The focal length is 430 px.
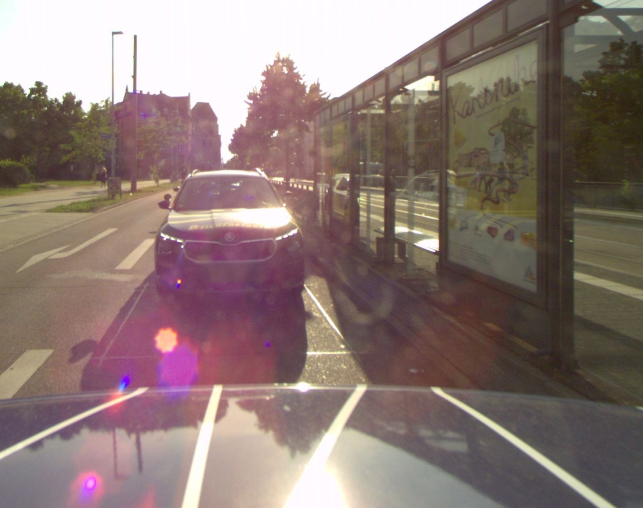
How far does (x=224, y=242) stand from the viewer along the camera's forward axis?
4493 mm

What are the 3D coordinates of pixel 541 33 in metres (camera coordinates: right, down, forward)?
(1.40, -1.45, 2.97)

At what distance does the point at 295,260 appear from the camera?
4825 millimetres

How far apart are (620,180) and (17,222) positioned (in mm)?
29212

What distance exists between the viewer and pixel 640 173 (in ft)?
86.5

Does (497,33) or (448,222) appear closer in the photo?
(497,33)

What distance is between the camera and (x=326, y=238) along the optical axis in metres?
8.56

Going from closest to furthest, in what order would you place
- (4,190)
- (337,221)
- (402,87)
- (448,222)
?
(448,222)
(402,87)
(337,221)
(4,190)

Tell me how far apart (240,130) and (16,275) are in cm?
2852

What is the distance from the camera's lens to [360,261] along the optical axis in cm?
718

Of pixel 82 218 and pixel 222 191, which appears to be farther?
pixel 82 218

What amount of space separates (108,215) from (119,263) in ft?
27.7

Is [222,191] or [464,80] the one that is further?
[222,191]

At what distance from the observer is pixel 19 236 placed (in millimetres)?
9583

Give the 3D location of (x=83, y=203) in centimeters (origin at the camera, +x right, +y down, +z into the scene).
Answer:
(-1072, -206, 1738)

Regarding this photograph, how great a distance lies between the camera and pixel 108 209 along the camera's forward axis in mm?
15654

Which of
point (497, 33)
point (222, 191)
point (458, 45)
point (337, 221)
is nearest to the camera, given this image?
point (497, 33)

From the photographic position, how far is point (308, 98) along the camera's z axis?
53.0 ft

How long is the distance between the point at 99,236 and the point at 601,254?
11.2m

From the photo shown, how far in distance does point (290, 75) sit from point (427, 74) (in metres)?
13.0

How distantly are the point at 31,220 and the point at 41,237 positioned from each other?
319 cm

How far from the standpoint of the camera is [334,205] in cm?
806

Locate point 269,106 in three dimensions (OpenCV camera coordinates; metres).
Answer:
(-2.02, -5.67, 15.91)
